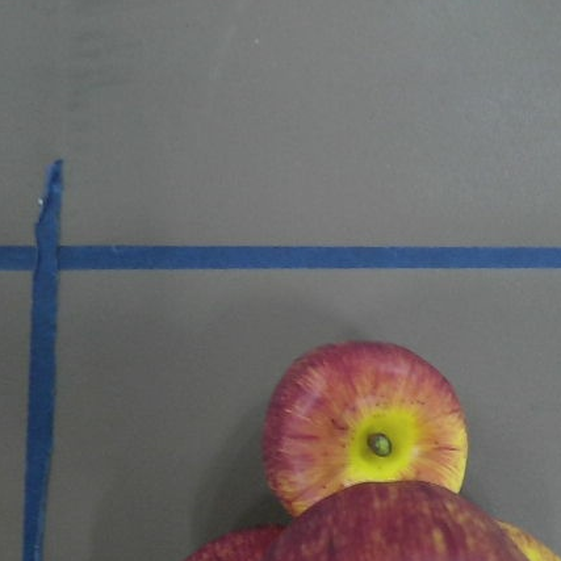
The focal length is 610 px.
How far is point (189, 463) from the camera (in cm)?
24.0
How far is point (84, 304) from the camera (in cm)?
24.1
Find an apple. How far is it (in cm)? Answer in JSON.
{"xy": [359, 410], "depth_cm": 19.6}
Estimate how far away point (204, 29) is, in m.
0.26
